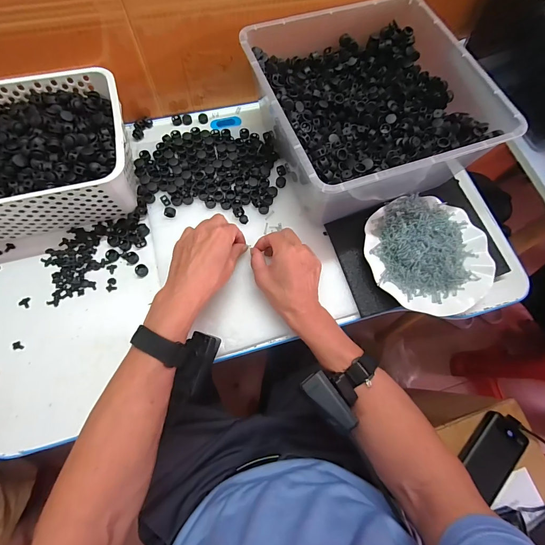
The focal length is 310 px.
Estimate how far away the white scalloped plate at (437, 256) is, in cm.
46.1
